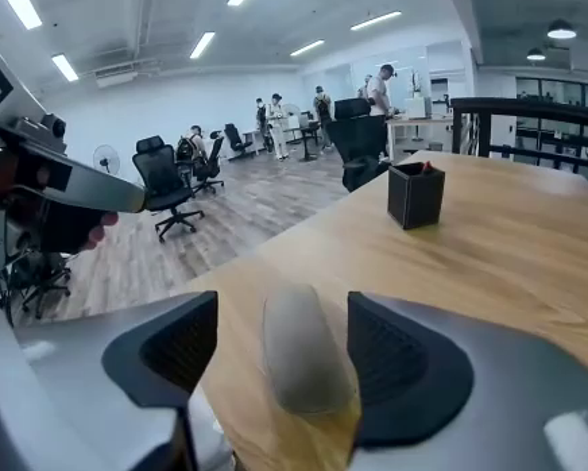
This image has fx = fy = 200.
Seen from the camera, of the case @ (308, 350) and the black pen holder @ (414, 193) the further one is the black pen holder.
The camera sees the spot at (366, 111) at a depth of 1.5 metres.
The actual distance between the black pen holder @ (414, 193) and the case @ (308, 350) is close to 0.3 metres.
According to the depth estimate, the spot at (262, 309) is 0.3 metres from the camera.
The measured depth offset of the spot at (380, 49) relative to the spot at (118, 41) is 1.8 metres.
